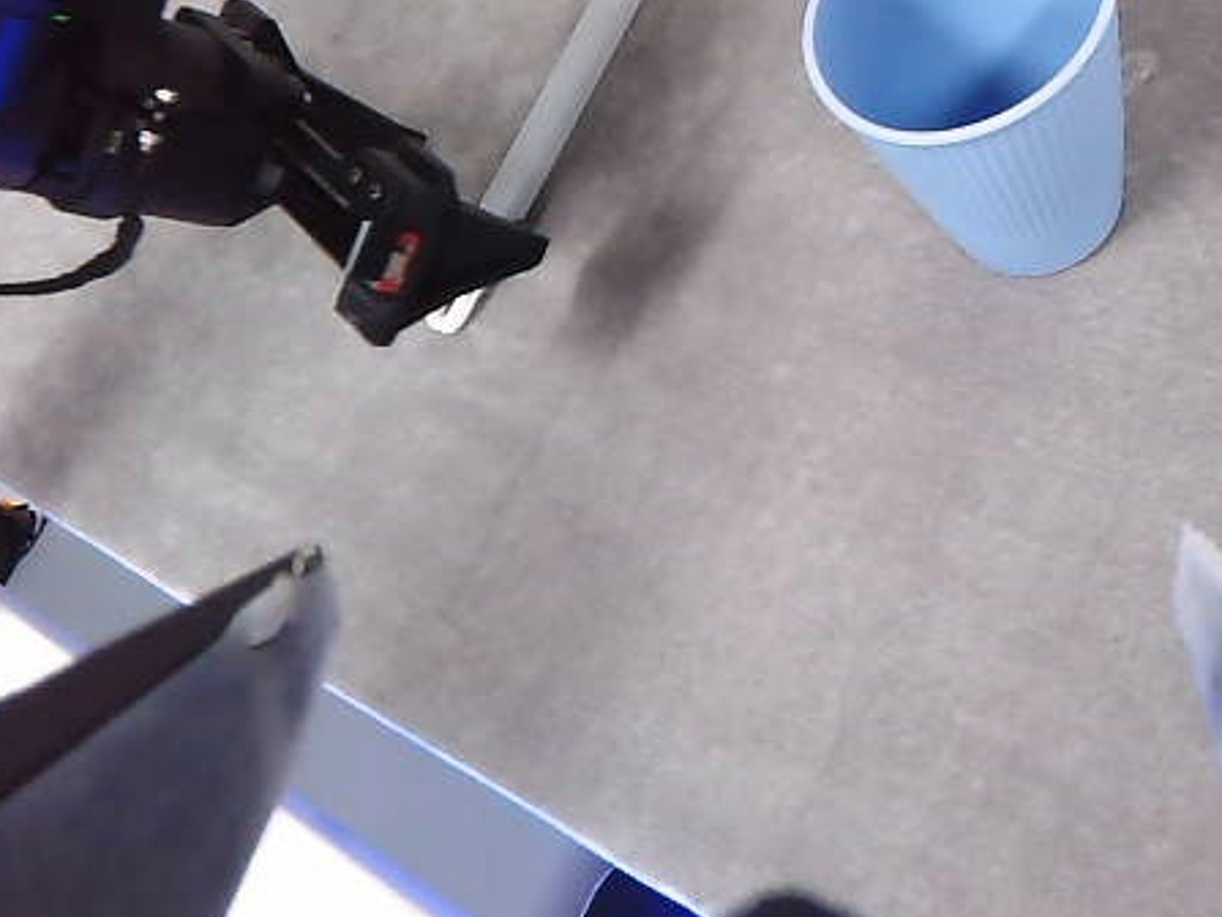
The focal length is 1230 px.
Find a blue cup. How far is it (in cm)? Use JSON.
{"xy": [961, 17], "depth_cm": 36.9}
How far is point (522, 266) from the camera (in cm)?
41.8
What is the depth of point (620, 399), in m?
0.439
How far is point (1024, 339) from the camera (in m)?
0.389
